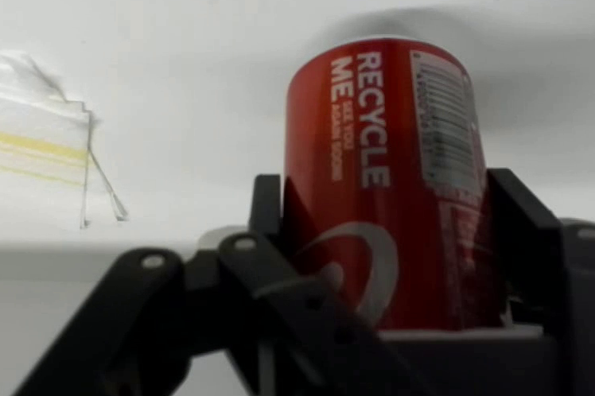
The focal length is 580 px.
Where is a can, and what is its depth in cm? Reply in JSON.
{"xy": [383, 122], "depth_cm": 14.4}
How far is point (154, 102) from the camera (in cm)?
24.2
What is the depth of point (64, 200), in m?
0.333
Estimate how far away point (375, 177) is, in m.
0.138
